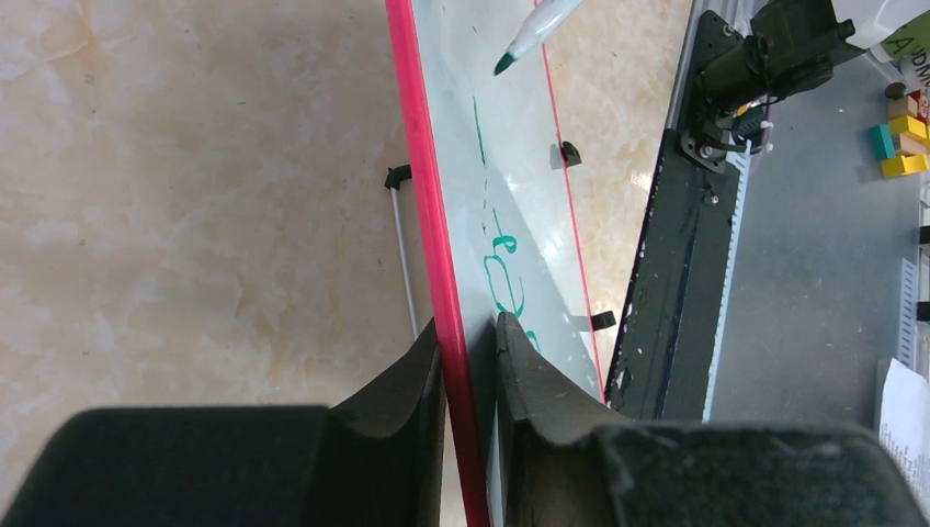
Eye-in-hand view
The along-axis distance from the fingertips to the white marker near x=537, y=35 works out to 6 cm.
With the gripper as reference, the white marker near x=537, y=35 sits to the right.
